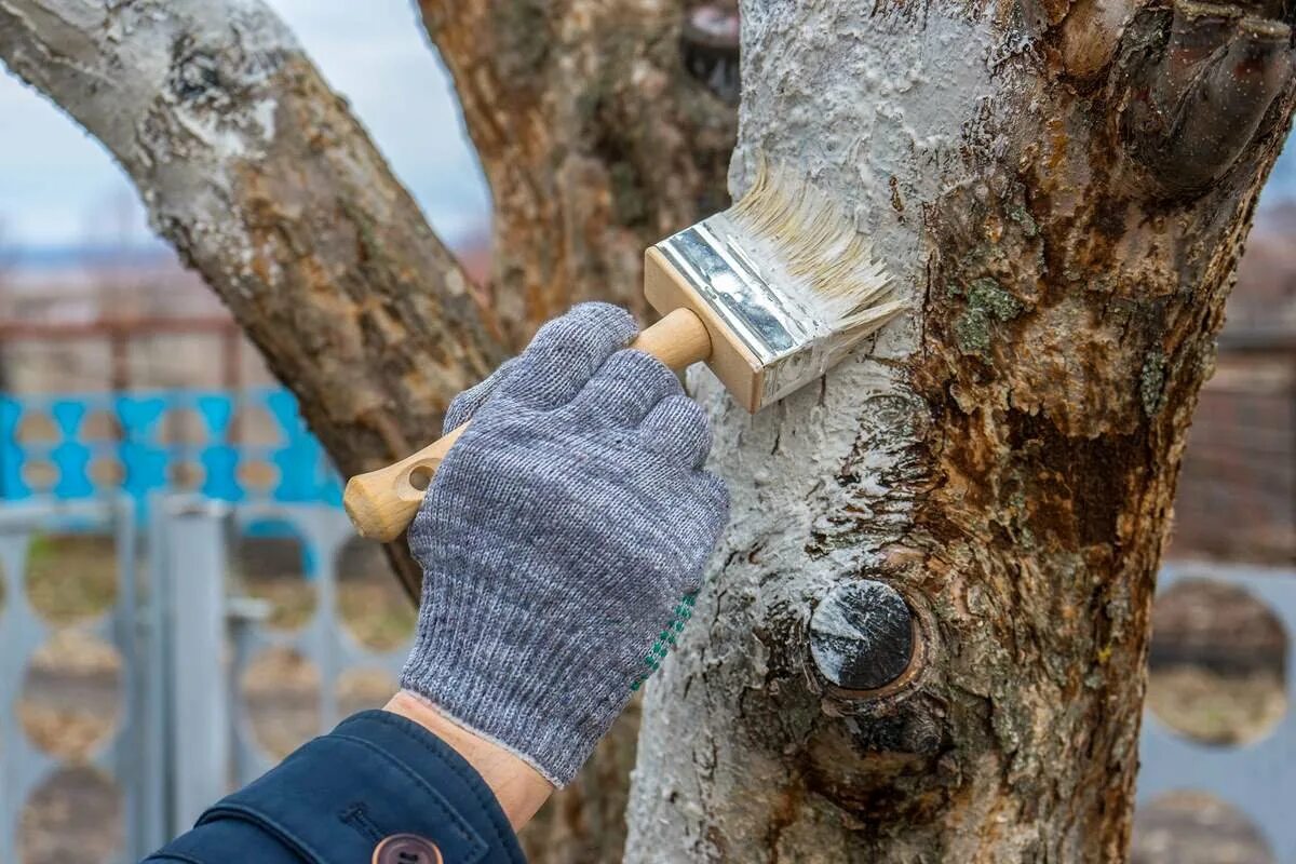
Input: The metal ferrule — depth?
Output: 671 millimeters
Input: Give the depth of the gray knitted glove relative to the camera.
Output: 618 millimeters
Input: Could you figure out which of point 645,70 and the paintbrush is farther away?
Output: Point 645,70
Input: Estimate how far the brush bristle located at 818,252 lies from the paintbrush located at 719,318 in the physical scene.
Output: 42 millimeters
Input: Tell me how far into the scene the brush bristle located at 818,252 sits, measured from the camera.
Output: 661 millimeters
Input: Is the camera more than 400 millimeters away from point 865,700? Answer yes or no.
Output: Yes
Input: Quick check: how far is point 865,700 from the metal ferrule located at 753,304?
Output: 147 millimeters
